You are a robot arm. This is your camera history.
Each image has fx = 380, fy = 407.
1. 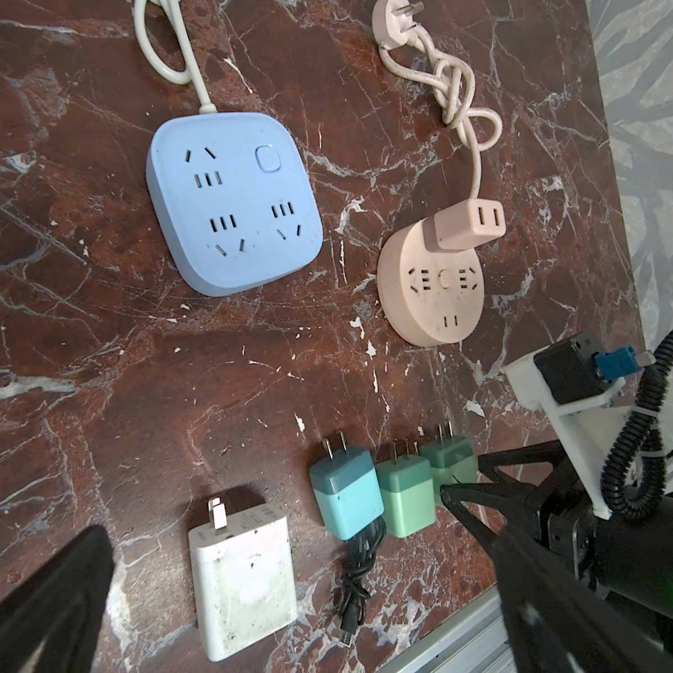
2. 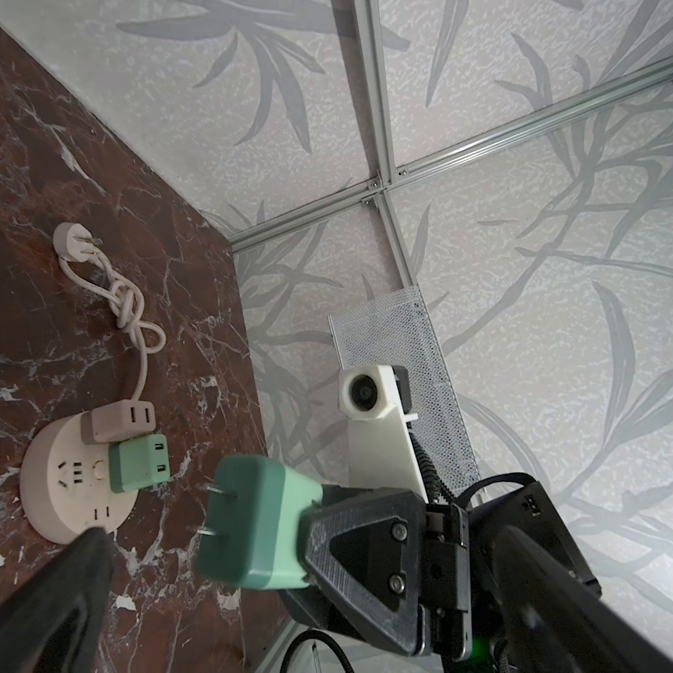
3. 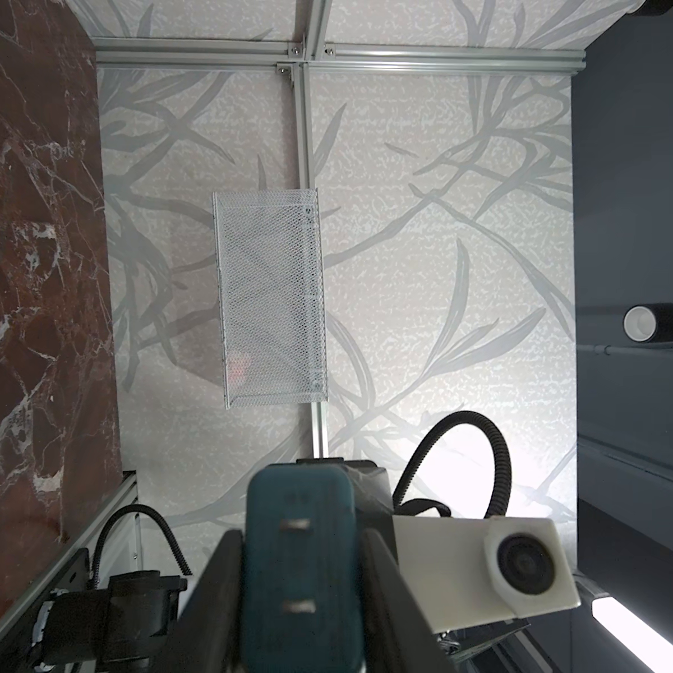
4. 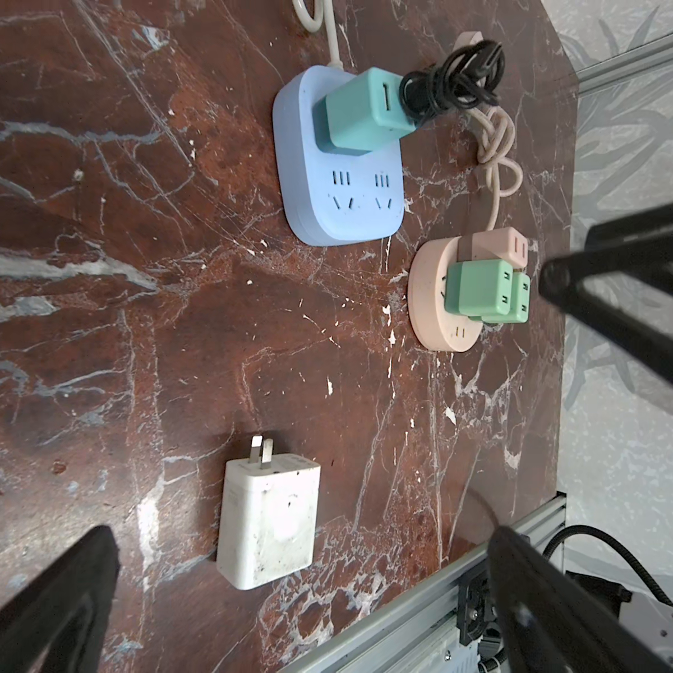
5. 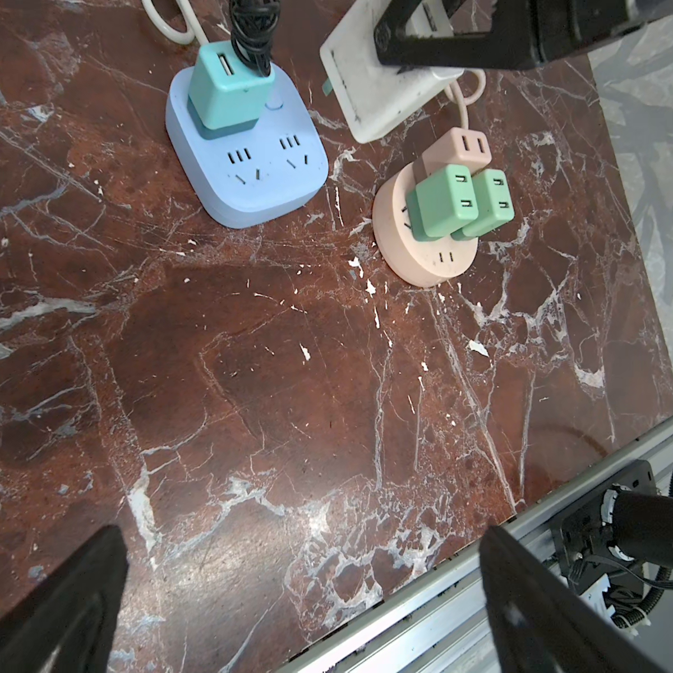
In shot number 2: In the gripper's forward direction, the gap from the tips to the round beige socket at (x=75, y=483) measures 166 millimetres.
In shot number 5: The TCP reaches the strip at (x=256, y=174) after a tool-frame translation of 31 millimetres to the left, 64 millimetres up and 211 millimetres forward.
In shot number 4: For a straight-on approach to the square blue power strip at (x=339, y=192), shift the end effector 23 millimetres to the right and 56 millimetres up.
